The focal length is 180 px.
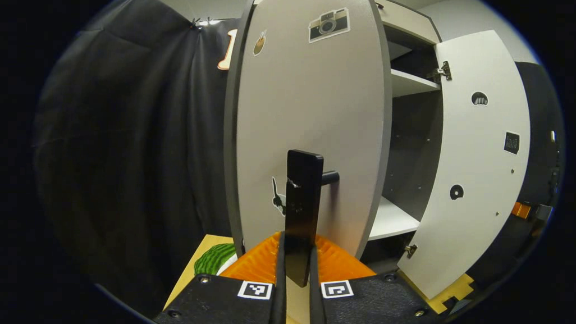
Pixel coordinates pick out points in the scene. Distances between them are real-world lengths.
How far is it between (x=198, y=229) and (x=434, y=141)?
117.7cm

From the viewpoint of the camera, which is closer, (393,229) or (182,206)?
(393,229)

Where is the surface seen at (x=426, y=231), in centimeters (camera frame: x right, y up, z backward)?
(38.7, -22.8, -35.7)

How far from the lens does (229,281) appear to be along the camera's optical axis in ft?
0.222

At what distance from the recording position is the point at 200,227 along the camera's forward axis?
2.992 feet

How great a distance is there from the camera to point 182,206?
81.1cm

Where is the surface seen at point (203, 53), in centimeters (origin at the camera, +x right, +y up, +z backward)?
(-46.8, 65.9, -72.2)

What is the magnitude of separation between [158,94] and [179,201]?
592 millimetres

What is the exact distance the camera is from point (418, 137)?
437 mm

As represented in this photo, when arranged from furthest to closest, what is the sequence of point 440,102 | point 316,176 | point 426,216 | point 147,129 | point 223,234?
point 223,234 > point 147,129 > point 426,216 > point 440,102 > point 316,176

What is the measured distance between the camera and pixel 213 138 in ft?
2.768

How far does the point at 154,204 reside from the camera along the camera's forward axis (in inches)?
23.62

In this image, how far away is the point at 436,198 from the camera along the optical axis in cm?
34.6

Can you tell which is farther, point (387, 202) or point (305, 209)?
point (387, 202)

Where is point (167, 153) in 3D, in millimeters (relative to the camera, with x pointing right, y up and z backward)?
(-563, 41, -698)

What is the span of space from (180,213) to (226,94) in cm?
82.8

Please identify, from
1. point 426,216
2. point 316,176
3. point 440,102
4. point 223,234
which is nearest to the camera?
point 316,176

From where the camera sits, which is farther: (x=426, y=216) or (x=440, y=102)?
(x=426, y=216)

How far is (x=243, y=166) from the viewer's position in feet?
0.903

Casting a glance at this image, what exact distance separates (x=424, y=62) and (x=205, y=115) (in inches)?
37.42

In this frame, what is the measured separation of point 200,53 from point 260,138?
91.9 cm

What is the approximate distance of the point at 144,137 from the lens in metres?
0.529

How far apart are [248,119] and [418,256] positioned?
0.603 metres
